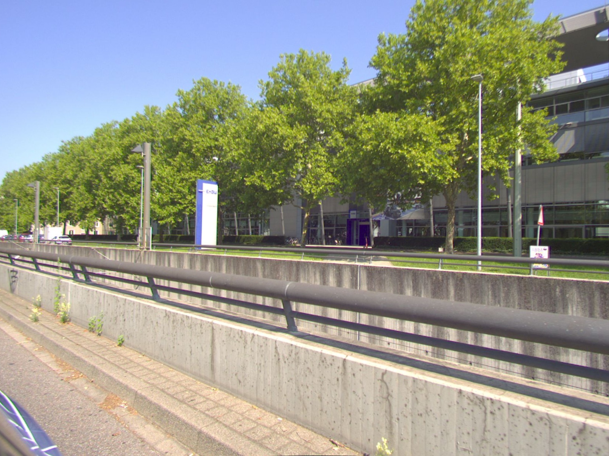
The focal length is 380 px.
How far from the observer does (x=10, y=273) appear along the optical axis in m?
8.98

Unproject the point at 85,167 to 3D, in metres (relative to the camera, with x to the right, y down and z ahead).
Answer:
(-33.97, -9.09, 60.35)

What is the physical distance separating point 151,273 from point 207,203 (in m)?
13.1

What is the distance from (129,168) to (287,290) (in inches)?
1668

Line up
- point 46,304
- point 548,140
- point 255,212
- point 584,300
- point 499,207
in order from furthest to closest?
point 499,207 > point 255,212 > point 548,140 > point 584,300 > point 46,304

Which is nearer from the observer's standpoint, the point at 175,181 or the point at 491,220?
the point at 175,181

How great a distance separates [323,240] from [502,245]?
25.6 meters

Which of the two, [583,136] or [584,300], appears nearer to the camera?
[584,300]

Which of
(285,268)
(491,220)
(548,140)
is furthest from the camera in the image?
(491,220)

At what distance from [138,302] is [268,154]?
48.6 feet

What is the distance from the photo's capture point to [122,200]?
46640 mm

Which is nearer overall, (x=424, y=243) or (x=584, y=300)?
(x=584, y=300)

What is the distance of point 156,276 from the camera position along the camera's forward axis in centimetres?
2093

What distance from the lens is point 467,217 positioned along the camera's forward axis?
49.8 m

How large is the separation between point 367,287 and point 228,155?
25.0 meters

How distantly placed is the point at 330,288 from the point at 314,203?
52.8 feet

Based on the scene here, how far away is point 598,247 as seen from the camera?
81.5ft

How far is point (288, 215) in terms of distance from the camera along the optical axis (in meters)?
61.8

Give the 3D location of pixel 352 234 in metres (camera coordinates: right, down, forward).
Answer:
(6.79, 0.95, 53.63)

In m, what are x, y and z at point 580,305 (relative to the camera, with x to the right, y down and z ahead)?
(5.85, 1.60, 7.82)

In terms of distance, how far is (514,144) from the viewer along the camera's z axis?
2572 centimetres

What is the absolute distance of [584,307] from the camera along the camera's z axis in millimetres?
7725

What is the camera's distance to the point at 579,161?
3610 centimetres
